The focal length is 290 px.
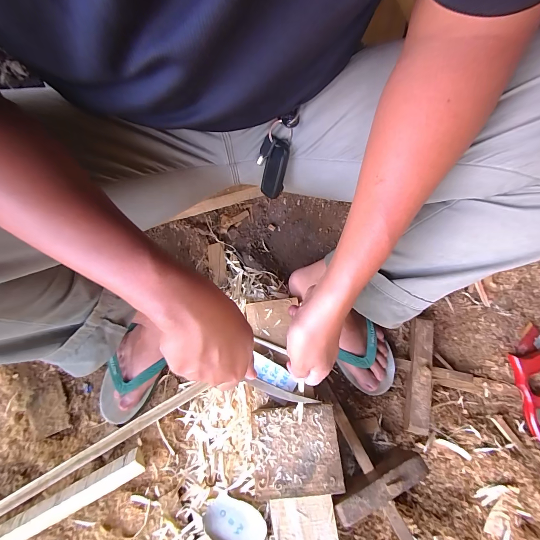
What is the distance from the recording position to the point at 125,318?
0.428m

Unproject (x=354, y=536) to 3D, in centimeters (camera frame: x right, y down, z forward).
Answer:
(13.1, 41.5, 45.0)

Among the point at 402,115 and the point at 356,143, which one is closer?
the point at 402,115

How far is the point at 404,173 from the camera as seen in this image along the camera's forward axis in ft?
0.794

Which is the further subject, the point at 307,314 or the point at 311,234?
the point at 311,234

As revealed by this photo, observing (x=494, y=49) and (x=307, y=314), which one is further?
(x=307, y=314)

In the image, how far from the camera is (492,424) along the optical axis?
495 millimetres

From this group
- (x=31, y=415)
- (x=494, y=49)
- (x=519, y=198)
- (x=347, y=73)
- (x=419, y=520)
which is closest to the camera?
(x=494, y=49)

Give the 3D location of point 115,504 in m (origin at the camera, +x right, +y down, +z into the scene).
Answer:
(-0.243, 0.368, 0.453)

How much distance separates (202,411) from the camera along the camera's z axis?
49.3 centimetres

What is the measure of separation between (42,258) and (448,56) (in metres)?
0.402

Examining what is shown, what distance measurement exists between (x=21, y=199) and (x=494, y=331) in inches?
28.40

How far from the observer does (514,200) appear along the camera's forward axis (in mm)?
268

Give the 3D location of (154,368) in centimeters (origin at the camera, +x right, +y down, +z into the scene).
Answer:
(-20.6, 17.7, 51.7)

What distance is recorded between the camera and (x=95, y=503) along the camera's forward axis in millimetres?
454

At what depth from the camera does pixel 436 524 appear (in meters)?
0.454

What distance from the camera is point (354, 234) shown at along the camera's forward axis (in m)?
0.272

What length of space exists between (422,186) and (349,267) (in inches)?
3.60

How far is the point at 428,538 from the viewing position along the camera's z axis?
17.64 inches

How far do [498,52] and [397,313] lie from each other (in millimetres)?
310

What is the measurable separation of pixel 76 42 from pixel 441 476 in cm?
70.8

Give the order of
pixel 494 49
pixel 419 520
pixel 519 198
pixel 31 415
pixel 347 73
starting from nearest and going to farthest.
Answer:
1. pixel 494 49
2. pixel 519 198
3. pixel 347 73
4. pixel 419 520
5. pixel 31 415

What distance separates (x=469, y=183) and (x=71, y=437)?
71.6cm
